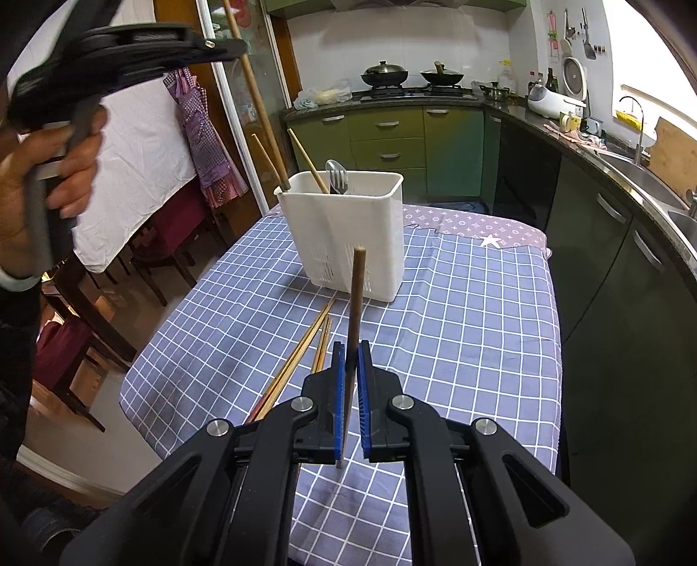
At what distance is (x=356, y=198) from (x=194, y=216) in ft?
4.738

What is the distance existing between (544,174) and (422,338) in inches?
38.22

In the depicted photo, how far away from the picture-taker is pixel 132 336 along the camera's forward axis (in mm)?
1443

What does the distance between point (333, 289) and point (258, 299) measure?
122mm

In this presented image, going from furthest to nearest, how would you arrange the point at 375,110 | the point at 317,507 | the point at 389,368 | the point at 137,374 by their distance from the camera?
the point at 375,110
the point at 137,374
the point at 389,368
the point at 317,507

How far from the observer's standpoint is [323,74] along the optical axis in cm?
161.0

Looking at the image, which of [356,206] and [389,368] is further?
[389,368]

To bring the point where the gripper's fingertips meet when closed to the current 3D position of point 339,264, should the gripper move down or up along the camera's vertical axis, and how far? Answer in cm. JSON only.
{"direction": "up", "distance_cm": 6.5}

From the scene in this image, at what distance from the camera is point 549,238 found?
2.734 ft

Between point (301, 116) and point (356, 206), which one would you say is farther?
point (301, 116)

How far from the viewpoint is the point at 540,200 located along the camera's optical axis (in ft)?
2.794

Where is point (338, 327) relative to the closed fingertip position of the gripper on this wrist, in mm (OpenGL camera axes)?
(-11, -15, -212)

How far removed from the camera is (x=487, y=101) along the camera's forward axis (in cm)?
120.7

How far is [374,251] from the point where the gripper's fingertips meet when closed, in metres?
0.185

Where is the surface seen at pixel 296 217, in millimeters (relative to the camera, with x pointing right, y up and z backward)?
(-60, 83, -308)

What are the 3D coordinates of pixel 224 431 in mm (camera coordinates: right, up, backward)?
(-35, -41, -63)

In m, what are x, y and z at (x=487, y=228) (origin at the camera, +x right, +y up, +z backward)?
(0.258, 0.108, -0.435)

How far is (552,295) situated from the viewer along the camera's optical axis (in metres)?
0.307

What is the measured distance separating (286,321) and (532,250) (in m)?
0.413

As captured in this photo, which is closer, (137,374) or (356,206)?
(356,206)

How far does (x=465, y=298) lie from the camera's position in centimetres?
33.7

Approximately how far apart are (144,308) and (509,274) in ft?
7.237

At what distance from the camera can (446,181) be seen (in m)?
1.671

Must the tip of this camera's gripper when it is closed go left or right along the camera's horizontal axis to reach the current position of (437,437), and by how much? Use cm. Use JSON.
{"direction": "right", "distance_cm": 2.4}

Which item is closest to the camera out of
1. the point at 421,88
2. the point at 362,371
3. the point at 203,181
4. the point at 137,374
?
the point at 362,371

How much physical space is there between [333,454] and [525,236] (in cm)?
49.3

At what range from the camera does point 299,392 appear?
0.285 metres
